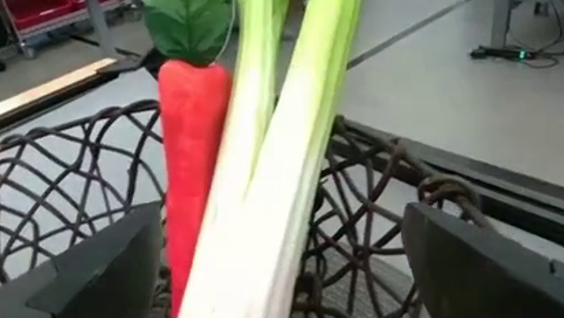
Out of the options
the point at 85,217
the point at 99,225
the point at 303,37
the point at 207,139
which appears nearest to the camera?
the point at 303,37

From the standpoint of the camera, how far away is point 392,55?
2.918 meters

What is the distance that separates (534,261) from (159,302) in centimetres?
22.5

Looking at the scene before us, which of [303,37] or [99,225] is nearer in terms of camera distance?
[303,37]

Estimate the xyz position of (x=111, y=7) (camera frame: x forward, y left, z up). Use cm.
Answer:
(362.8, 146.8, 130.1)

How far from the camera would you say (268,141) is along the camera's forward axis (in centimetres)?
18.7

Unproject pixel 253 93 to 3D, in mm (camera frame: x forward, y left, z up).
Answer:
(201, 13, 30)

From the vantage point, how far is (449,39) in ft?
9.961

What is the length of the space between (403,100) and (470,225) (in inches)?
95.85

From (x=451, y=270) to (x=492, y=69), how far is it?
2838 millimetres

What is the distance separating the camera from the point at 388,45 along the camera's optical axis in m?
3.060

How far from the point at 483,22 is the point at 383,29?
684 millimetres

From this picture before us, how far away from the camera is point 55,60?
10.631ft

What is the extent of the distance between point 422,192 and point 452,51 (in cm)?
297.1

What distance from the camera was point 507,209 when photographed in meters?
0.285

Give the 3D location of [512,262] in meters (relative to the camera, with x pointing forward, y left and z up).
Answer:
(0.077, -0.038, -0.017)

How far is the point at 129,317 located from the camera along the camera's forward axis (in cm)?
8.3

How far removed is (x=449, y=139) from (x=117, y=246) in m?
2.187

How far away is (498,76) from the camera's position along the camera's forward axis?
2.557 m

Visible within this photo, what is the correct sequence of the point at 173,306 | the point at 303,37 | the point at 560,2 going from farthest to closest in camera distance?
the point at 560,2, the point at 173,306, the point at 303,37

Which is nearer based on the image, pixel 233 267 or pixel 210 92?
pixel 233 267

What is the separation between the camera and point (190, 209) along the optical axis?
226 millimetres
